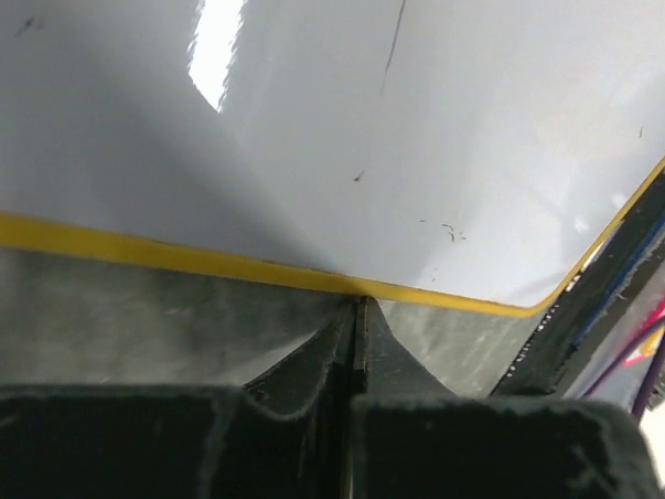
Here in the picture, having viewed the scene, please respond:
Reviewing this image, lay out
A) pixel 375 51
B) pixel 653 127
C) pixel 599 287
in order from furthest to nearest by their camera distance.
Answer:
1. pixel 599 287
2. pixel 653 127
3. pixel 375 51

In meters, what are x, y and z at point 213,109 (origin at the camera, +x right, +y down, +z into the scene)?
(-0.022, -0.026, 0.089)

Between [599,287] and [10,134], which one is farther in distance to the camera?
[599,287]

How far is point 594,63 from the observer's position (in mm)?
141

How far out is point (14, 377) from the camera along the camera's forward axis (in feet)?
0.340

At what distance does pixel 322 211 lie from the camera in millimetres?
118

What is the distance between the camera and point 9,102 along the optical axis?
0.074m

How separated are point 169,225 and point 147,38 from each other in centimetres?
3.6

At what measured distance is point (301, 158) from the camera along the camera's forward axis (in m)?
0.106

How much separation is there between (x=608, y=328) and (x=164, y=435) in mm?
359

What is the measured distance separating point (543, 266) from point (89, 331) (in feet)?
0.597

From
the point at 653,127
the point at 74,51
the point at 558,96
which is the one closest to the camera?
the point at 74,51

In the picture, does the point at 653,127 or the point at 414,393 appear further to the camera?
the point at 653,127

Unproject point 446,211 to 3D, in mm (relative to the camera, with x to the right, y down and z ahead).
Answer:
(36, -12, 146)

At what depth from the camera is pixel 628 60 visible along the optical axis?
0.150 meters

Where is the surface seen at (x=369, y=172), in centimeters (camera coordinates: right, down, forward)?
(1.0, -1.9, 11.9)

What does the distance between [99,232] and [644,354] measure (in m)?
0.497

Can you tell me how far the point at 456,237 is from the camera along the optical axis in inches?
6.19

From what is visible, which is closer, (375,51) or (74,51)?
(74,51)

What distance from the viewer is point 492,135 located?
136 mm

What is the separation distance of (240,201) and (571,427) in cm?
8.5

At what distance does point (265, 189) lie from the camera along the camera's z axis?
0.106 metres
